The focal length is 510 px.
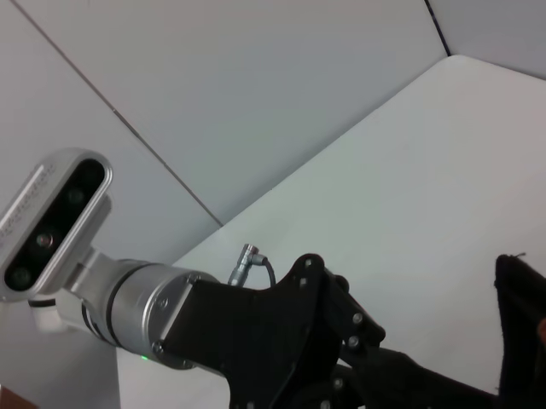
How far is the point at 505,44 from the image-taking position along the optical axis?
2.037ft

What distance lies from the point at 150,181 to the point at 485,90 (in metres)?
0.44

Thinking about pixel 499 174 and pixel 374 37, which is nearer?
pixel 499 174

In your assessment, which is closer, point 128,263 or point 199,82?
point 128,263

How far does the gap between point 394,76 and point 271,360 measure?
23.76 inches

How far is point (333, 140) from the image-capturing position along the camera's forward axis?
2.443ft

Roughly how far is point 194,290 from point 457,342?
0.824 feet

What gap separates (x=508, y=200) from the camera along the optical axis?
50.0 centimetres

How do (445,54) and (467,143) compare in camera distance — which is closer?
(467,143)

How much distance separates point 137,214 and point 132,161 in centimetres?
7.8

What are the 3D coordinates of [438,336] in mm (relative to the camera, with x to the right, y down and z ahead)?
(135, 110, 439)

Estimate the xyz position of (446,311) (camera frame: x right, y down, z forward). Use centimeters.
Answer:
(14.5, 9.2, 45.0)

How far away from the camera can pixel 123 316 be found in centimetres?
28.6

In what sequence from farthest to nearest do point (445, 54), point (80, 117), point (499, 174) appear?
1. point (445, 54)
2. point (80, 117)
3. point (499, 174)

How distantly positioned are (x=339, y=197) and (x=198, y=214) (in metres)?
0.21

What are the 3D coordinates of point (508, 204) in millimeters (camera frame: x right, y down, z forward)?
(219, -1, 496)

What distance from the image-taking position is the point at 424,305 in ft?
1.53

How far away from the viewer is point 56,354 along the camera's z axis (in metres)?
0.76

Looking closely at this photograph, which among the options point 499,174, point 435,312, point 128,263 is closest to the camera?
point 128,263

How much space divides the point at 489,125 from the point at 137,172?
42.8 centimetres

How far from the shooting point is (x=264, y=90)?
26.49 inches

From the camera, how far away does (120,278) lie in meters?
0.30

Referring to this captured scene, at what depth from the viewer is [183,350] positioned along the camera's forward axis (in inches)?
9.92
